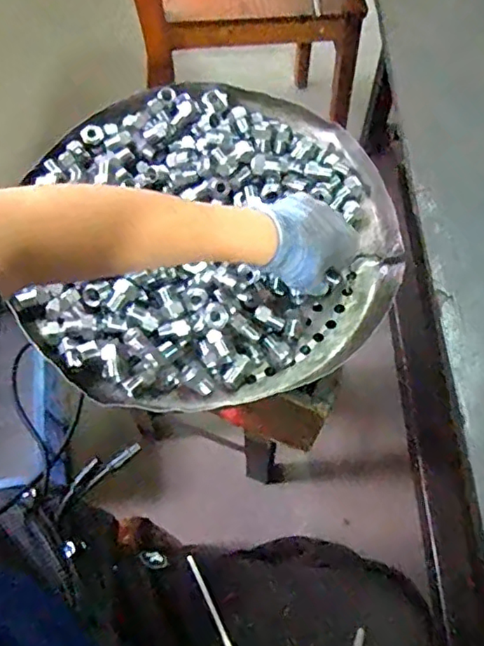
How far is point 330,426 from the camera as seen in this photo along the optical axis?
1.075 meters

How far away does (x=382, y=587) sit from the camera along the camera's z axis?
57.9 cm

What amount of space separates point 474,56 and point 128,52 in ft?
4.202

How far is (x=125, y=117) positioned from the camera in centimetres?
62.6

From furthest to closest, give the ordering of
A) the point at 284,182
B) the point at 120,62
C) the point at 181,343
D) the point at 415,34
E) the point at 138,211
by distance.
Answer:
1. the point at 120,62
2. the point at 415,34
3. the point at 284,182
4. the point at 181,343
5. the point at 138,211

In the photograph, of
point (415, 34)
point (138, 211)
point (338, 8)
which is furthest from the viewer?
point (338, 8)

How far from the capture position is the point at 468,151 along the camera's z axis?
1.955ft

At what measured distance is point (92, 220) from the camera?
0.357m

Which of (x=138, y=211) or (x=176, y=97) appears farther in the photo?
(x=176, y=97)

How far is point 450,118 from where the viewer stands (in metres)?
0.614

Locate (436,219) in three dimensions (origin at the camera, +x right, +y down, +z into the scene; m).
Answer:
(0.192, -0.102, 0.550)

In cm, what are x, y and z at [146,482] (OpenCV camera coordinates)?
(-17.0, 28.1, 99.9)

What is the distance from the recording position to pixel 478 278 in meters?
0.520

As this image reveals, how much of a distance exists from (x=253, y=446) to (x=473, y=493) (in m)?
0.617

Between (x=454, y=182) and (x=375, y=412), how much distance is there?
59.3cm

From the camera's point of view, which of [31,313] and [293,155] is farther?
[293,155]

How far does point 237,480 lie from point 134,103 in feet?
2.179

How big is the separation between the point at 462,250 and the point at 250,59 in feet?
3.467

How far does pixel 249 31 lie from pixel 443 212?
573 millimetres

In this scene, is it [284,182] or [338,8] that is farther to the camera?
[338,8]

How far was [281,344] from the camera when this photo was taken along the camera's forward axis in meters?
0.515

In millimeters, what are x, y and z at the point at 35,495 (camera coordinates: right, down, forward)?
(-191, 159, 522)

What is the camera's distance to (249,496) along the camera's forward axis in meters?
1.014
